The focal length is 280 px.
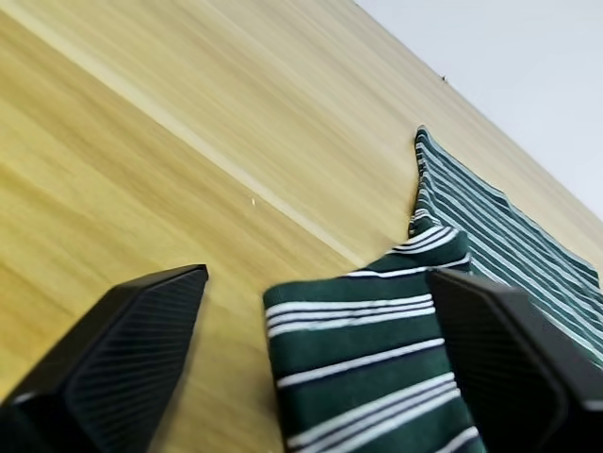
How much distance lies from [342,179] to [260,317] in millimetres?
117

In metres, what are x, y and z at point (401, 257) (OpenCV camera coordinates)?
(0.057, 0.006, 0.169)

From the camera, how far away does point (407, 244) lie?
0.178 m

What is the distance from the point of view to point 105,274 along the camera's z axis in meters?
0.084

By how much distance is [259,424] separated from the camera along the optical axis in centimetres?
8.5

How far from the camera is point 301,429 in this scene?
89 mm

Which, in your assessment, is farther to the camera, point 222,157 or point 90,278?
point 222,157

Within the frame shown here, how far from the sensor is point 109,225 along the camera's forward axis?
92 millimetres

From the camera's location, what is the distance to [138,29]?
0.157 m

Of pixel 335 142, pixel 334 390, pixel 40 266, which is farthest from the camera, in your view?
pixel 335 142

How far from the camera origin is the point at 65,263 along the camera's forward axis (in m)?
0.079

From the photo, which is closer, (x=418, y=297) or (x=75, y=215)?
(x=75, y=215)

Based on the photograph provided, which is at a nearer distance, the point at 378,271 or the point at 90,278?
the point at 90,278

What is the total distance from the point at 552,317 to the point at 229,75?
30.1cm

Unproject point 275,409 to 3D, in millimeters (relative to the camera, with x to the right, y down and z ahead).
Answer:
(-10, 51, 90)

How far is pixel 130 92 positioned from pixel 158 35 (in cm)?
6.3

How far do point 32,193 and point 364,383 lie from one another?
0.126 m

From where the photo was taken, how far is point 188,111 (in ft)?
0.471

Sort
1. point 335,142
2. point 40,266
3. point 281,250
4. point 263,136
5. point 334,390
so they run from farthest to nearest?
1. point 335,142
2. point 263,136
3. point 281,250
4. point 334,390
5. point 40,266

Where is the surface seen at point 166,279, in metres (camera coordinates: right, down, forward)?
(-0.035, 0.008, 0.071)

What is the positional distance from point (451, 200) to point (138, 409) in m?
0.263

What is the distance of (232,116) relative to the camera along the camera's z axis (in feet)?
0.528

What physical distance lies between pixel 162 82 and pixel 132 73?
0.013m
